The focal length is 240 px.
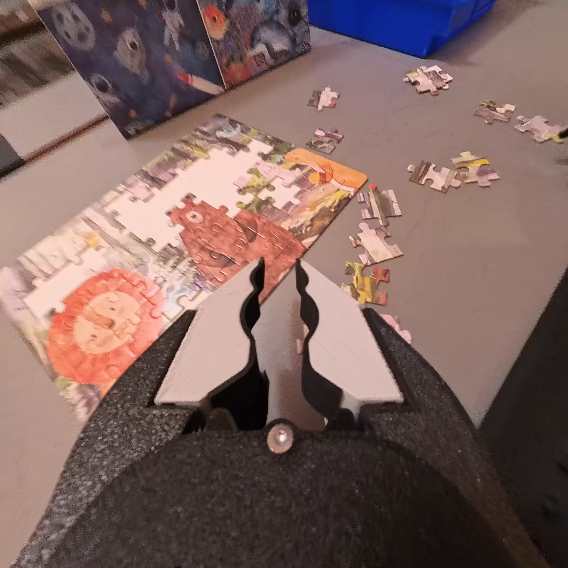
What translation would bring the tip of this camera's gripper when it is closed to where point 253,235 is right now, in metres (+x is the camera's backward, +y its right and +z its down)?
(-0.063, -0.028, -0.029)

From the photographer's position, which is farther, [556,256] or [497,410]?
[556,256]

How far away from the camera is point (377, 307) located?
177mm

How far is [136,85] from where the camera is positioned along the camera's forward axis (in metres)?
0.28

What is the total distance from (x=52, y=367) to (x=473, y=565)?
0.812 ft

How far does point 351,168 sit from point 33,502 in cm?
34.7

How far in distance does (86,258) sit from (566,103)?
51.8 centimetres

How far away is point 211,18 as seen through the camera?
278 mm

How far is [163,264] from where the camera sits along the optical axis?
0.21 m

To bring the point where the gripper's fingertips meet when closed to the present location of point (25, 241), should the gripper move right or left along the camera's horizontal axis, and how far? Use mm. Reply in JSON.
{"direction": "left", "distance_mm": 256}

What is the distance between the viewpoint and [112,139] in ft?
0.99

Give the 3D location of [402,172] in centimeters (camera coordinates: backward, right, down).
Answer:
(-23.5, 11.7, -11.0)

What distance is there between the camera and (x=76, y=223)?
24.2cm

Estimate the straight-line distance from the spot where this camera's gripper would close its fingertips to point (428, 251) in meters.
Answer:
0.12

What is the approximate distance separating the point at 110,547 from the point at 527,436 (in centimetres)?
17.9

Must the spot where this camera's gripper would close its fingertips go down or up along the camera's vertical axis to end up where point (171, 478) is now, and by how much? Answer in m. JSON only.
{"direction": "down", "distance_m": 0.052}

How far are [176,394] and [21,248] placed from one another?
0.29 m

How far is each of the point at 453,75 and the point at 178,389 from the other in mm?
445

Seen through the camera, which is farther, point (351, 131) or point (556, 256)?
point (351, 131)

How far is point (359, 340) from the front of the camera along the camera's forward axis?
8.1 cm

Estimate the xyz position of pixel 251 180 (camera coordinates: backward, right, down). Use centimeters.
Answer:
(-24.7, -3.4, -10.8)

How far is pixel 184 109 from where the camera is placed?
31.3cm

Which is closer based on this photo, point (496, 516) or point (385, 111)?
point (496, 516)

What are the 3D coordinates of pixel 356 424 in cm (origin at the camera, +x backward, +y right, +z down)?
(-6.2, 1.9, 3.7)

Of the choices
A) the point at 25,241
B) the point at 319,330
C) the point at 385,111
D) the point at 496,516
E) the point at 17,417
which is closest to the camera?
the point at 496,516

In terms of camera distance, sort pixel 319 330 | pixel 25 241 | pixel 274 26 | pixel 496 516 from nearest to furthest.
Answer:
1. pixel 496 516
2. pixel 319 330
3. pixel 25 241
4. pixel 274 26

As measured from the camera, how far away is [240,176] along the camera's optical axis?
251mm
